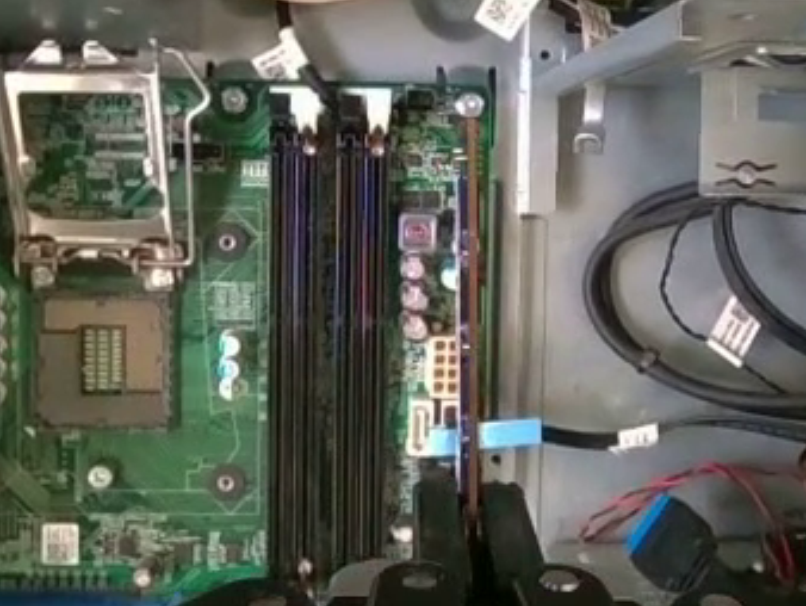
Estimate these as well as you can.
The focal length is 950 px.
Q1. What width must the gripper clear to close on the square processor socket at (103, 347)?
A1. To grasp the square processor socket at (103, 347), the gripper must open about 4.0 cm.

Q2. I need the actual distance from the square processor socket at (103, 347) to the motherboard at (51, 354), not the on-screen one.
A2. In the real scene, the square processor socket at (103, 347) and the motherboard at (51, 354) are separated by 1.6 cm, point to point.

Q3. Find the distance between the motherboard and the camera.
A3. From the lens, the motherboard is about 28.5 cm away.

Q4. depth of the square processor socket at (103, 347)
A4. Relative to the camera, the square processor socket at (103, 347) sits at a depth of 28.8 cm.

